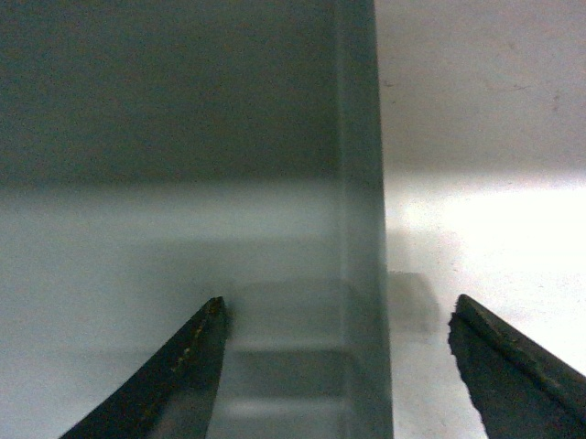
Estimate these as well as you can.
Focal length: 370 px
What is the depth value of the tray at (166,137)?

approximately 11.2 cm

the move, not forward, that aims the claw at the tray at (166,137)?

5.0 cm to the left, 3.8 cm up

